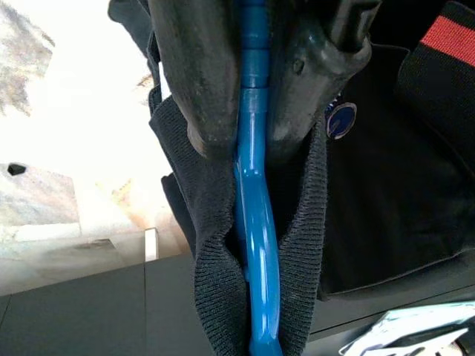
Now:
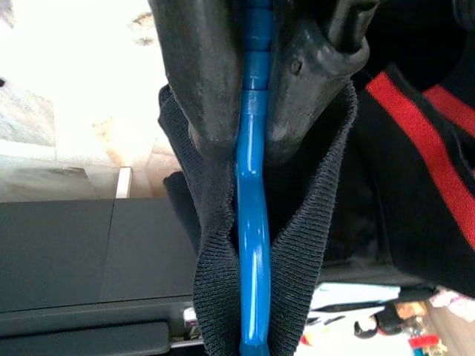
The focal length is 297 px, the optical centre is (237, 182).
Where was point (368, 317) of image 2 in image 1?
[450, 344]
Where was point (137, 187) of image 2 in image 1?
[165, 246]
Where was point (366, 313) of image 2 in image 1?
[446, 340]
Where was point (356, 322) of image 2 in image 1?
[437, 353]
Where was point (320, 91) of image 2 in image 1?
on the gripper
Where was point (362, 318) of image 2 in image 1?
[443, 347]
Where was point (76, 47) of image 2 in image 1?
[87, 121]
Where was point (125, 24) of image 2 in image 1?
[131, 89]
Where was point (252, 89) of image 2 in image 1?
moved
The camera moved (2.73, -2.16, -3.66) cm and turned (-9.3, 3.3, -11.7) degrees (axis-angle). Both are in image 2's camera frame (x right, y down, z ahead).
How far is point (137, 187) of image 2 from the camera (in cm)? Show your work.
Same point in image 1: (165, 246)
Lens distortion: small
Without the rotation = (165, 246) rotated by (9.3, -3.3, 11.7) degrees = (141, 180)
Shift in y = 180 - 187 = -7 px, too small to triangulate
Estimated depth ≈ 119.8 cm
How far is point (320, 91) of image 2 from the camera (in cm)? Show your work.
Same point in image 1: it moves with the camera, so can't triangulate
Estimated depth ≈ 6.1 cm
